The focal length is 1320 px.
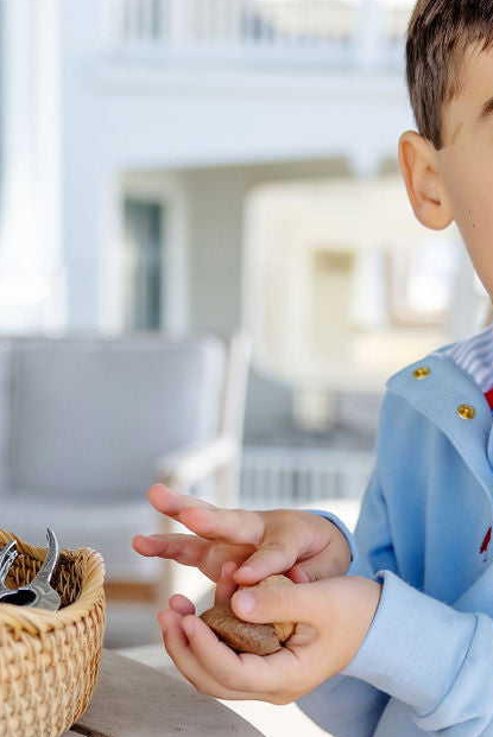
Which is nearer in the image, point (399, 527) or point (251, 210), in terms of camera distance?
point (399, 527)

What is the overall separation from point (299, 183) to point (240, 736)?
29.4 ft

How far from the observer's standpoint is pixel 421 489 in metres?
1.00

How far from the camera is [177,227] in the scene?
960cm

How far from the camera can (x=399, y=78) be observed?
6.65 m

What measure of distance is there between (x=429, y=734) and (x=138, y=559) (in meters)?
2.31

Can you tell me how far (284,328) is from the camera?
460 inches

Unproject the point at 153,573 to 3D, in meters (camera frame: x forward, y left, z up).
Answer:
(3.12, 0.22, -0.49)

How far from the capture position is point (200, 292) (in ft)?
31.9

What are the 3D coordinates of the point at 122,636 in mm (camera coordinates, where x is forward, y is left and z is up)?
(3333, 314, -682)

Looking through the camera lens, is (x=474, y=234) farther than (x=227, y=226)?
No

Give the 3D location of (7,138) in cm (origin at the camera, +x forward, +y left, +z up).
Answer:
(527, 90, 86)

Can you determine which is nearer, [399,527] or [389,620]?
[389,620]

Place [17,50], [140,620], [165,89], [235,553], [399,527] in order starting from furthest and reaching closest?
[165,89] → [17,50] → [140,620] → [399,527] → [235,553]

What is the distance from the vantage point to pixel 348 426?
9844mm

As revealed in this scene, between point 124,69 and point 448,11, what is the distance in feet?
21.7

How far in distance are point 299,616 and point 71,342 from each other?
10.4 feet

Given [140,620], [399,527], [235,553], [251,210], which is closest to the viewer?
[235,553]

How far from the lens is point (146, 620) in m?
3.48

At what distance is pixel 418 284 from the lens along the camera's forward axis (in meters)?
13.7

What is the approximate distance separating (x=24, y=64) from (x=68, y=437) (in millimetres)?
2192

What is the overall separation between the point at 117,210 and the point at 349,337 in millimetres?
4376

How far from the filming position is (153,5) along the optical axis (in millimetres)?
8012
